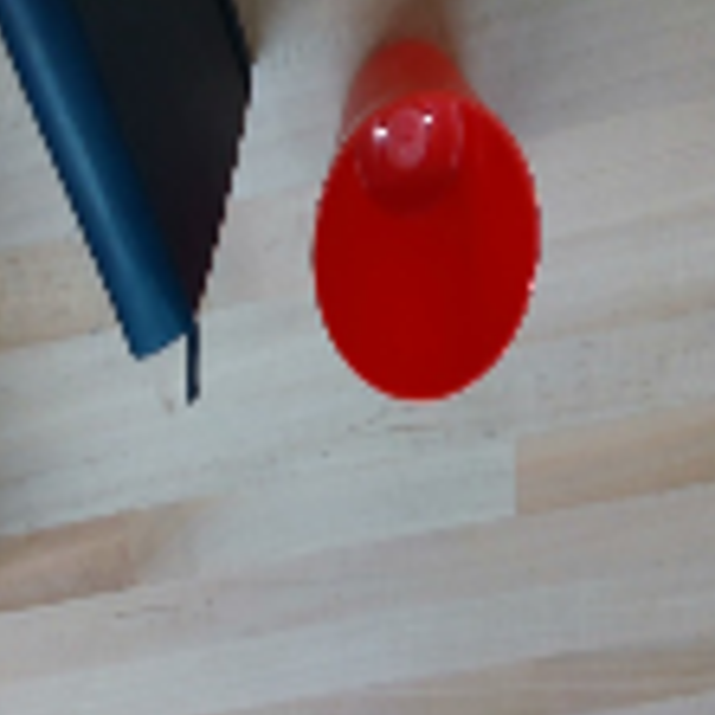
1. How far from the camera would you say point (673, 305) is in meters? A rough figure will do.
0.36 m.
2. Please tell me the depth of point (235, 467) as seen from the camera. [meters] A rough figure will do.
0.39 m.
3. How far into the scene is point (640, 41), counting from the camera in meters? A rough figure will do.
0.32 m.
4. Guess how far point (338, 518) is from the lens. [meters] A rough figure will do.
0.40 m.
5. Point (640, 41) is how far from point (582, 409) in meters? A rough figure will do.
0.13 m.
